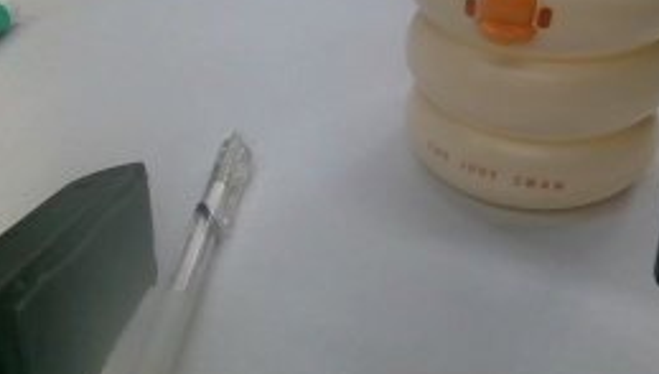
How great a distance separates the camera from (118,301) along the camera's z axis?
0.082 m

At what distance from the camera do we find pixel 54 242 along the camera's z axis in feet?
0.230

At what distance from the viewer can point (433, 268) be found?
193mm

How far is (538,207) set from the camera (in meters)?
0.204

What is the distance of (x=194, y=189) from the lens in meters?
0.238

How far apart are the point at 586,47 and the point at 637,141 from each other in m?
0.055

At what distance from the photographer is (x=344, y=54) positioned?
12.79 inches

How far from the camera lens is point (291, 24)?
14.42 inches

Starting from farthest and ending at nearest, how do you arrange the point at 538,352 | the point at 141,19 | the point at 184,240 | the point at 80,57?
the point at 141,19
the point at 80,57
the point at 184,240
the point at 538,352

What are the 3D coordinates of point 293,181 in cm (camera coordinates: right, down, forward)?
(-1.5, -0.3, 23.7)

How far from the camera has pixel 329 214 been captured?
219 mm

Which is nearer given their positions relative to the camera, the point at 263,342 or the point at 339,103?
the point at 263,342

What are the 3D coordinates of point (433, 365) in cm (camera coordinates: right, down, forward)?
(3.1, 5.2, 16.5)

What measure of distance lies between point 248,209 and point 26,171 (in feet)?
0.368

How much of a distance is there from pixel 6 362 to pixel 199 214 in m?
0.163

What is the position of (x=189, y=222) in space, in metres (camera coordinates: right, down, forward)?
(-0.055, 0.014, 0.222)

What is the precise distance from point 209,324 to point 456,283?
0.270ft

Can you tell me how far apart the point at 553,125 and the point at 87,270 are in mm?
153

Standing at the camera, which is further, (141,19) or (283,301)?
(141,19)

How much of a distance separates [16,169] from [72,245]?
21.9 centimetres

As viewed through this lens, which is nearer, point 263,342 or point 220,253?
point 263,342

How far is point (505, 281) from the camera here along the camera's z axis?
186mm

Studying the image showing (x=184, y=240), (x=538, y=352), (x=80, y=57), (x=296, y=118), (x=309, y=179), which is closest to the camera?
(x=538, y=352)
